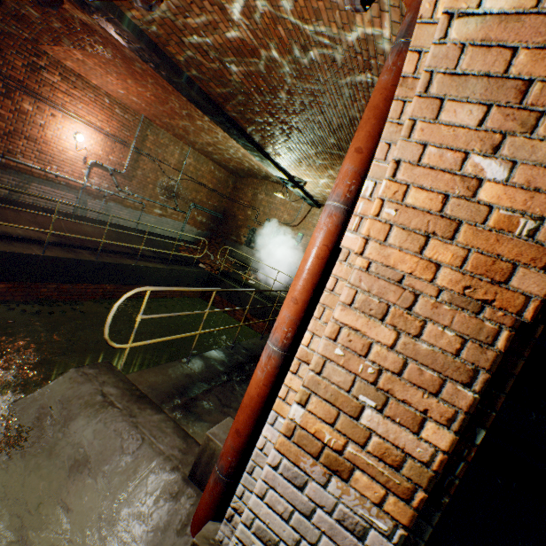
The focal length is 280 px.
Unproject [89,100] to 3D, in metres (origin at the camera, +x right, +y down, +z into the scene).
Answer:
(-5.21, -4.91, 8.07)

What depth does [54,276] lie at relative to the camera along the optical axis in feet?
22.8

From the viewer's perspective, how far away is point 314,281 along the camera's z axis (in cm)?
180

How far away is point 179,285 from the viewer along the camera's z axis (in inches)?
424

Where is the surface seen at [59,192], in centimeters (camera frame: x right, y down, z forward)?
(-628, -237, 835)

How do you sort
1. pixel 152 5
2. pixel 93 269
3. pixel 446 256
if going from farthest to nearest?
pixel 93 269, pixel 152 5, pixel 446 256

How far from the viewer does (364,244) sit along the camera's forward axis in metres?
1.31

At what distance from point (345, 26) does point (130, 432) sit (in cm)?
458

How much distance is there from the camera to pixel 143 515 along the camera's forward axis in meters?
2.13

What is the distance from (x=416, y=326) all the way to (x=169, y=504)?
2321mm

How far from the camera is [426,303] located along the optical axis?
3.99 ft

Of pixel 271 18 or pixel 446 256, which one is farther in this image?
pixel 271 18

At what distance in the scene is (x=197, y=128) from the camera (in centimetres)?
951

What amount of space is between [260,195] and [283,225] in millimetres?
2026

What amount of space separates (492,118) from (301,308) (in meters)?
1.27

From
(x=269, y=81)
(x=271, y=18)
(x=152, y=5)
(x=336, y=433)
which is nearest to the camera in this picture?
(x=336, y=433)

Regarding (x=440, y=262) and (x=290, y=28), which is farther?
(x=290, y=28)

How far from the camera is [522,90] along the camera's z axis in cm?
95

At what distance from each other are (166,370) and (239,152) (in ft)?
27.7

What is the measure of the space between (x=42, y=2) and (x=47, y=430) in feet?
16.9

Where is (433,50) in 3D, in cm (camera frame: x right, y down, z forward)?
(59, -82, 104)

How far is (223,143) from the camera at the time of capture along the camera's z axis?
10.00m

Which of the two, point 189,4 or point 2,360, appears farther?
point 2,360
